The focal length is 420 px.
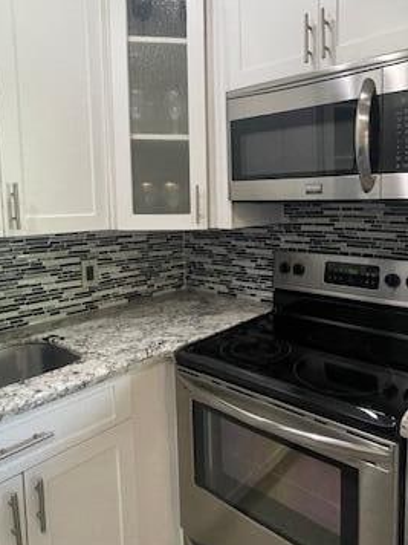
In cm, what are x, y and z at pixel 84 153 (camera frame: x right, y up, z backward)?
(-43, 45, -161)

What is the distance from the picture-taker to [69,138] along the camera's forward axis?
156 cm

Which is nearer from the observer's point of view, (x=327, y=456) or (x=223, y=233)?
(x=327, y=456)

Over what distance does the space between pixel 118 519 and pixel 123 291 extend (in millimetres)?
963

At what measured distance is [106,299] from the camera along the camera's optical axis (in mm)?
2046

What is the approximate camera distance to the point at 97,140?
1636 millimetres

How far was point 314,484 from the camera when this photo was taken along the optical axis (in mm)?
1154

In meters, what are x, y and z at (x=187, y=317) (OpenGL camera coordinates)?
(-0.06, -0.18, -1.83)

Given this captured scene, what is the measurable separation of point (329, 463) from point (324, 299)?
738 millimetres

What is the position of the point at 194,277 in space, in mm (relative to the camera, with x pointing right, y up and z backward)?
(-33, -18, -2324)

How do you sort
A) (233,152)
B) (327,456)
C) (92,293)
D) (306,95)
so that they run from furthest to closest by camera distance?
(92,293) → (233,152) → (306,95) → (327,456)

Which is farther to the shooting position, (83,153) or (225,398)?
(83,153)

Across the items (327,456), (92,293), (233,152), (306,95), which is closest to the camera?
(327,456)

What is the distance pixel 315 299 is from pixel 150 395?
751 mm

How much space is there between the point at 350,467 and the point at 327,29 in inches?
49.4

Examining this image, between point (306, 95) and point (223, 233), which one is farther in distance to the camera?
point (223, 233)

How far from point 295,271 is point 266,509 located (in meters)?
0.89

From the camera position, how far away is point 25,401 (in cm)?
117

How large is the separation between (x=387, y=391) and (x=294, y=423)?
0.88 feet

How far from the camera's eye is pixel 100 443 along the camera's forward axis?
54.1 inches

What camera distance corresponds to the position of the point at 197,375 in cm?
140

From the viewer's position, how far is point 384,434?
0.95 meters

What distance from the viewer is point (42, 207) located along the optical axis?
1.52 metres
